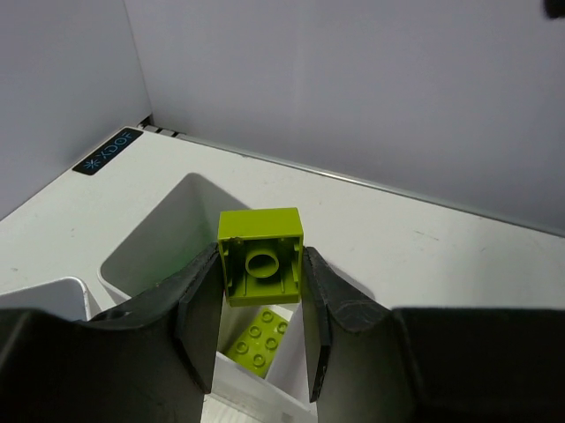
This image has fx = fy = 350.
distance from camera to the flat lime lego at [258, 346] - 27 cm
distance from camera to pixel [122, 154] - 47 cm
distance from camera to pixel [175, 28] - 45 cm
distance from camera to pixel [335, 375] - 6 cm
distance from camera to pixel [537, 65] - 33 cm
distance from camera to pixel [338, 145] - 47 cm
